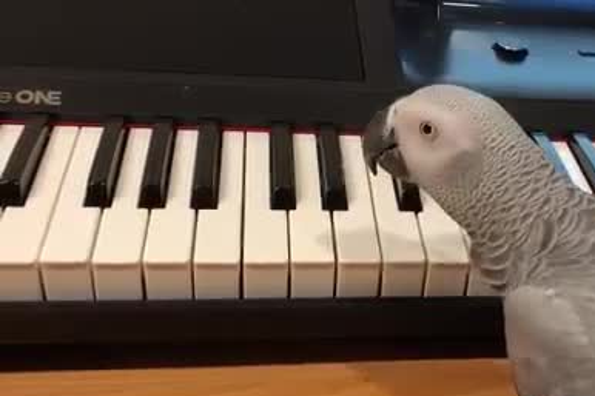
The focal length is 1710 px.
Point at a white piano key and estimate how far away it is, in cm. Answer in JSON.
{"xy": [73, 228], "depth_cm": 88.7}
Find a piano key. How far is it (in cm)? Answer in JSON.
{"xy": [122, 224], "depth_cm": 89.7}
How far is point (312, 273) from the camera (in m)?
0.891
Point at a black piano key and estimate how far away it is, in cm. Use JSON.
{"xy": [105, 165], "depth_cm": 93.5}
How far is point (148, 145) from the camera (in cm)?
97.2
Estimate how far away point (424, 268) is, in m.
0.903
